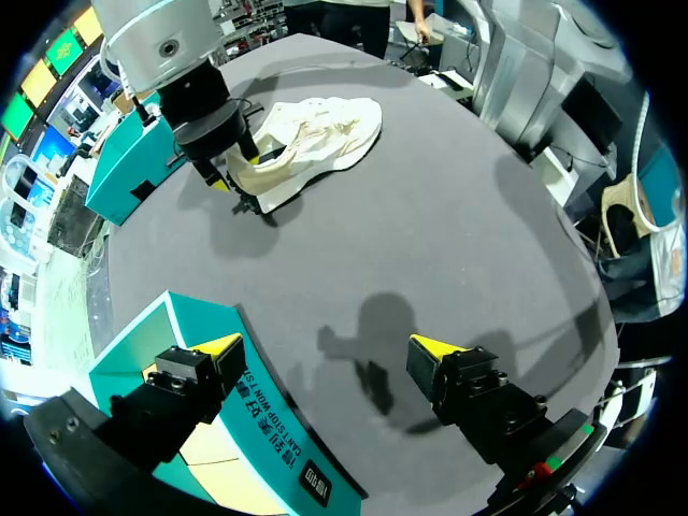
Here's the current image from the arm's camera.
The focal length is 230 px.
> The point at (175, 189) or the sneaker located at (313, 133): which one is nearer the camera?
sneaker located at (313, 133)
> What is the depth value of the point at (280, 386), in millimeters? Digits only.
269
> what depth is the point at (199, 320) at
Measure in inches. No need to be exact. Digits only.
8
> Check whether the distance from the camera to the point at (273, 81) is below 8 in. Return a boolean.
false
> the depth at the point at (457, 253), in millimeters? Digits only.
297
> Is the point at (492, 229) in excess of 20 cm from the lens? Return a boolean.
true
